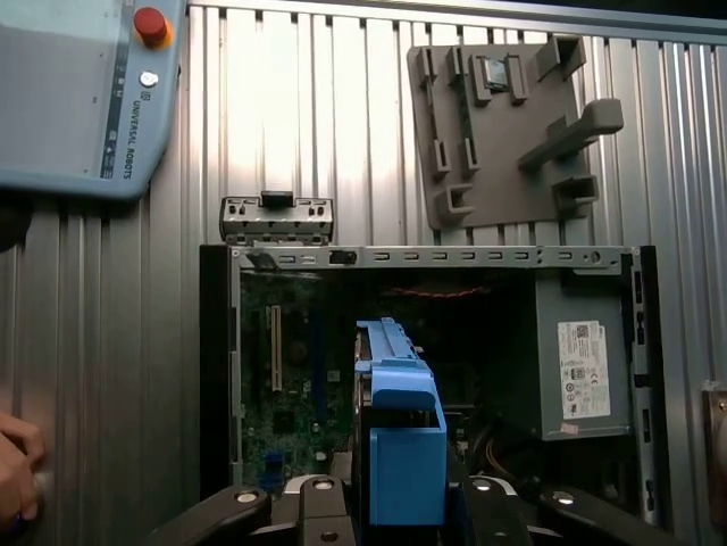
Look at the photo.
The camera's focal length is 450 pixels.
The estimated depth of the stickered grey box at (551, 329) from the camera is 36 centimeters.
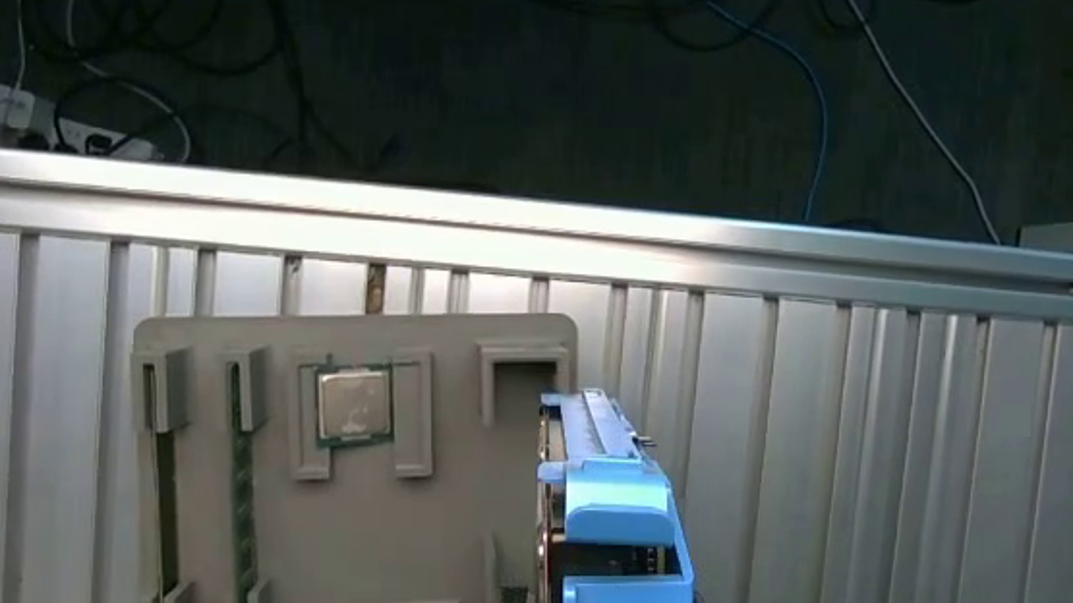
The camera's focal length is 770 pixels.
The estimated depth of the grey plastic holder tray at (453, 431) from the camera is 37 centimeters.
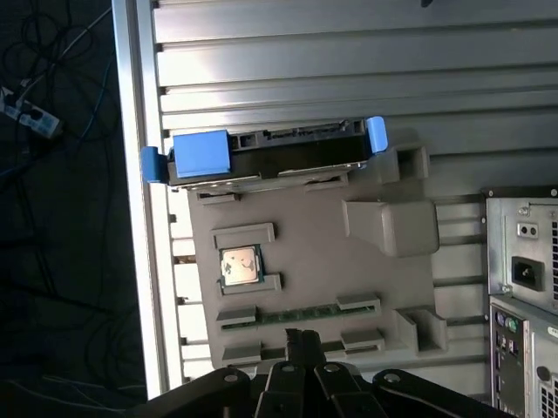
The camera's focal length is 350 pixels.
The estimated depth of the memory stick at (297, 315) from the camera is 31 centimeters.
